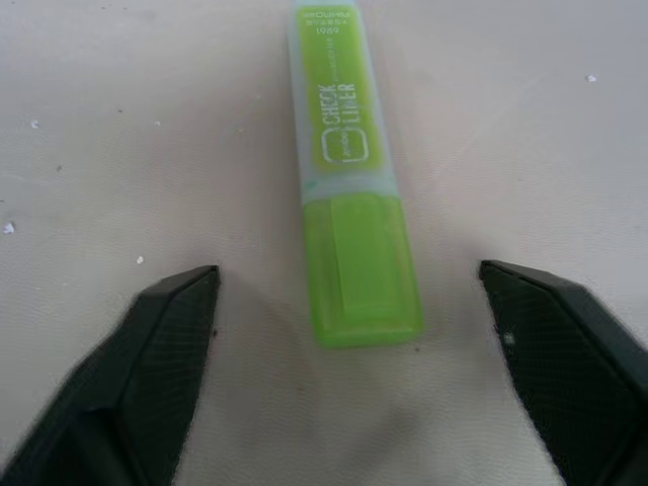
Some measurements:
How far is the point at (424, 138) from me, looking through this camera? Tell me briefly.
Roughly 124 mm.
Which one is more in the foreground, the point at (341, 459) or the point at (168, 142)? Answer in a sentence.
The point at (341, 459) is closest.
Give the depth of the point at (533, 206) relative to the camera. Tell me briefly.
117 mm.
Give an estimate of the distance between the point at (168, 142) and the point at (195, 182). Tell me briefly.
Somewhere around 18 mm.
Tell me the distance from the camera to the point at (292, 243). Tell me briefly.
About 109 mm from the camera.
